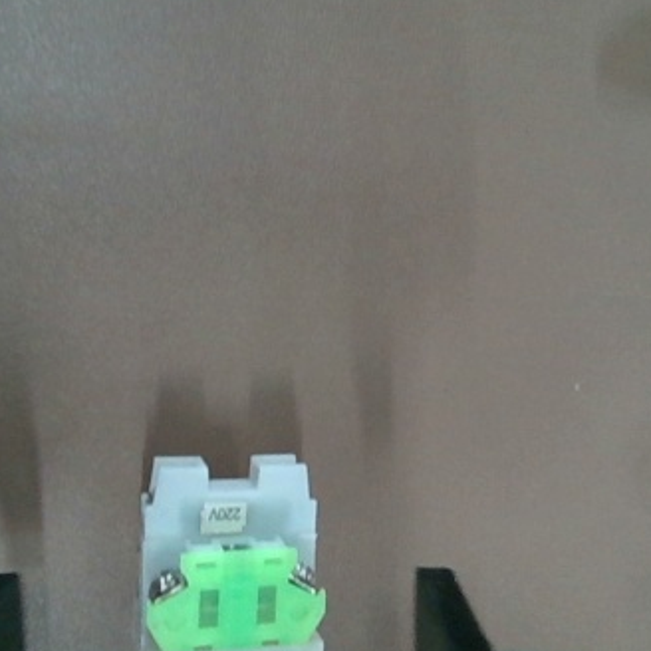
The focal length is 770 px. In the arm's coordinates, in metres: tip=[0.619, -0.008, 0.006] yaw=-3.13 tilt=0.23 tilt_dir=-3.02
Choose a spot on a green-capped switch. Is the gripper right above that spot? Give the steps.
Green-capped switch: at (235, 598)
Where the gripper would land: (221, 595)
Error right in the picture ≈ 0.000 m
Error up in the picture ≈ 0.004 m
Picture right, in the arm's axes = (cos(yaw), sin(yaw)) = (cos(-3.13), sin(-3.13)) = (-1.000, -0.012)
Picture up, in the arm's axes = (-sin(yaw), cos(yaw)) = (0.012, -1.000)
Move = error right * picture right + error up * picture up = 0.000 * (-1.000, -0.012) + 0.004 * (0.012, -1.000) = (0.000, -0.004) m
New position = tip + move = (0.619, -0.008) + (0.000, -0.004) = (0.619, -0.012) m
Distance to move = sqrt(0.000^2 + (-0.004)^2) = 0.004 m
Lined up (within 0.02 m)? 0.004 < 0.02, so yes
